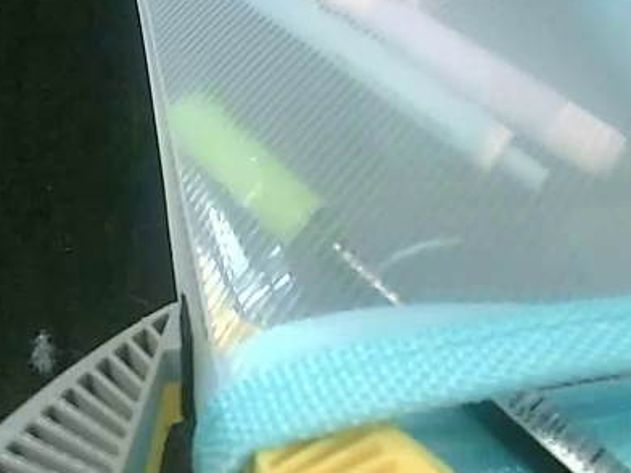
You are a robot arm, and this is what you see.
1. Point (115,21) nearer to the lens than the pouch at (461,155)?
no
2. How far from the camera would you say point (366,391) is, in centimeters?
The camera is 10.3 centimeters from point (366,391).
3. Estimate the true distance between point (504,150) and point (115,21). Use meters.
Roughly 0.144 meters in a straight line.
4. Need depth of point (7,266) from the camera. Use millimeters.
Looks like 240 millimeters.
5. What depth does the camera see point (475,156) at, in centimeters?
The camera is 22.7 centimeters from point (475,156).
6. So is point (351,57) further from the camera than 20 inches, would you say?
no
